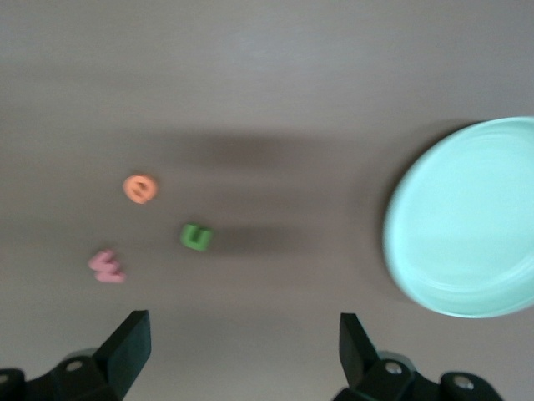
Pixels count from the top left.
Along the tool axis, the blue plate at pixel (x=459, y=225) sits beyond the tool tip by 15 cm.
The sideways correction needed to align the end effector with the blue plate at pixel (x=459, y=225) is 20 cm right.
